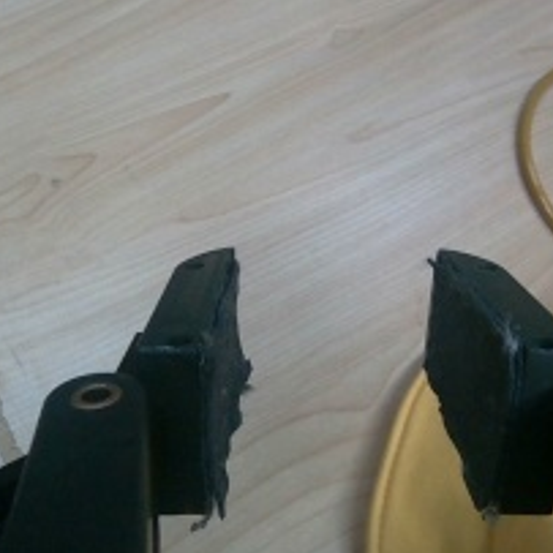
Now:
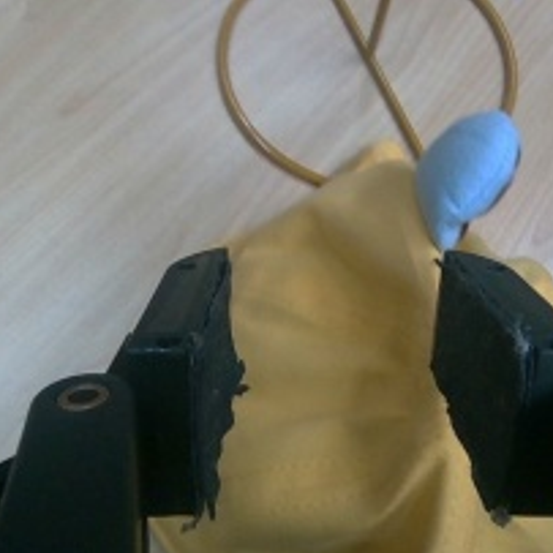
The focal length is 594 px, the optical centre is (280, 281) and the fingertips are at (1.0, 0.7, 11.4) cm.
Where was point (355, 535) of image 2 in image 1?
out of view
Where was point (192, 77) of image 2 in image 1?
[488, 140]
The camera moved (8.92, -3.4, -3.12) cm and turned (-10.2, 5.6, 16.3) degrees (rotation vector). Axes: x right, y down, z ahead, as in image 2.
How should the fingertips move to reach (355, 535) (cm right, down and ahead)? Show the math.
Match in image 1: out of view, so can't triangulate
Estimated depth ≈ 14.3 cm
Right of the camera = (x − centre x) × depth ÷ focal length = (355 − 280) × 14.3 ÷ 594 = 1.8 cm
Down from the camera = (y − centre y) × depth ÷ focal length = (535 − 281) × 14.3 ÷ 594 = 6.1 cm
From the fingertips = (right, down, depth) − fingertips = (1.8, 6.1, 14.3) − (1.0, 0.7, 11.4) = (0.8, 5.4, 2.9) cm
Is that point where the fingertips would close? no
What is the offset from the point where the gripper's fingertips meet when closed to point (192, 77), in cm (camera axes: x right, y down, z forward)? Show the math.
Match in image 1: (488, 140)
Lens distortion: small
Corrected for the turn = (488, 140) rotated by (10.2, -5.6, -16.3) degrees = (373, -19)
Parallax in x = 373 − 192 = 181 px
Pixels from centre = 373 − 280 = 93 px
Depth = (focal length × move right − pixels from centre × move ahead) ÷ parallax = (594 × 8.92 − 93 × (-3.12)) ÷ 181 = (5298.48 − (-290.16)) ÷ 181 = 5588.64 ÷ 181 = 30.9 cm
Right of the camera = (x − centre x) × depth ÷ focal length = (192 − 280) × 30.9 ÷ 594 = -4.6 cm
Down from the camera = (y − centre y) × depth ÷ focal length = (77 − 281) × 30.9 ÷ 594 = -10.6 cm
From the fingertips = (right, down, depth) − fingertips = (-4.6, -10.6, 30.9) − (1.0, 0.7, 11.4) = (-5.6, -11.3, 19.5) cm
Is that point where the fingertips would close? no
